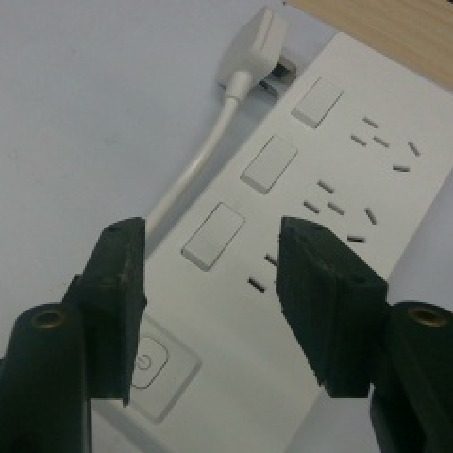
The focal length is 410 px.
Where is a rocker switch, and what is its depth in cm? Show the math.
Location: (212, 236)
Edge pixels: (192, 263), (233, 210)
Size in the image = sqrt((233 - 192)**2 + (263 - 210)**2) = 67 px
True size ~ 2.9 cm
Depth = focal length * true size / size in the image = 410 * 2.9 / 67 = 17.7 cm
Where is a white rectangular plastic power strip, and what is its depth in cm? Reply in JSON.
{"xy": [340, 187], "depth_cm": 18.2}
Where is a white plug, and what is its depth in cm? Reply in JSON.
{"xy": [261, 42], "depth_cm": 19.7}
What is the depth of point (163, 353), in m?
0.15
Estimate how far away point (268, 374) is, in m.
0.15
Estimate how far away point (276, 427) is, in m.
0.15
